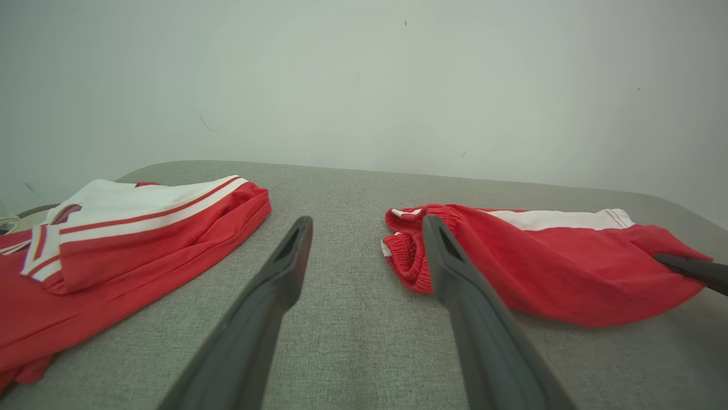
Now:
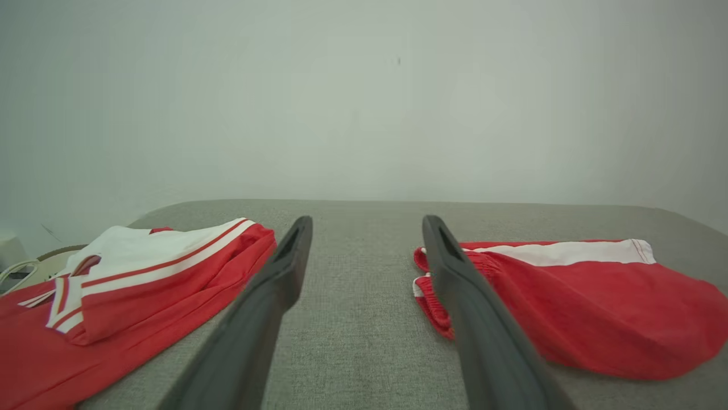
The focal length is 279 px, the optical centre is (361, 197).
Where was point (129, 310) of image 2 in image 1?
[112, 261]
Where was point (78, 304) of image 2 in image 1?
[56, 252]
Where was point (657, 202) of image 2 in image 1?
[648, 191]
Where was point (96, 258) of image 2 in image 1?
[77, 207]
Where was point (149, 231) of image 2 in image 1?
[134, 185]
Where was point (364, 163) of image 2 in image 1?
[362, 132]
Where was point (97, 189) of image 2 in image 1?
[79, 144]
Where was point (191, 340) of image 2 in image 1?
[179, 295]
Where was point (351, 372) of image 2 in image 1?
[346, 332]
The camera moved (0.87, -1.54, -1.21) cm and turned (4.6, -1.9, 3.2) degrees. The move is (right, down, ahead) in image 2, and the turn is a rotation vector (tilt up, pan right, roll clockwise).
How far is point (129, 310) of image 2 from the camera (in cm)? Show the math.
Match in image 1: (112, 261)
Lens distortion: too large to triangulate
Depth: about 20.0 cm
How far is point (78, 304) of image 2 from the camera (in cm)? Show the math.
Match in image 1: (56, 252)
Lens distortion: too large to triangulate
Depth: about 18.9 cm
